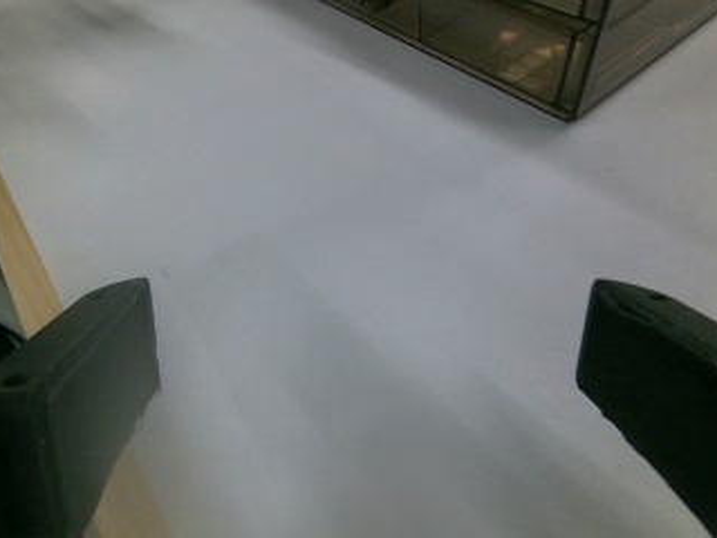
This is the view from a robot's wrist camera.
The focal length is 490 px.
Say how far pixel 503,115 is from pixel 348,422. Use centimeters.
13.2 cm
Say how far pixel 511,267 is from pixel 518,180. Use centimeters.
3.7 cm
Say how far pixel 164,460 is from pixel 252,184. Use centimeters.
10.4 cm
